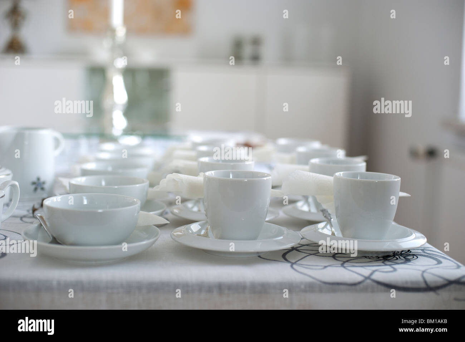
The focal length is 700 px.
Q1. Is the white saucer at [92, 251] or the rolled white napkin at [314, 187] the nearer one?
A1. Should be the white saucer.

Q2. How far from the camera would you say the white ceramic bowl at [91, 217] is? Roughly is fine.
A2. About 797 millimeters.

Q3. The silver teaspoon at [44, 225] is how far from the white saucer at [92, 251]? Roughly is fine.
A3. roughly 110 millimeters

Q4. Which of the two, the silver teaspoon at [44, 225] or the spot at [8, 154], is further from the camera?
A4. The spot at [8, 154] is the farther one.

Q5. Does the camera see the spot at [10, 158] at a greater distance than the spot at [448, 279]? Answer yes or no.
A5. yes

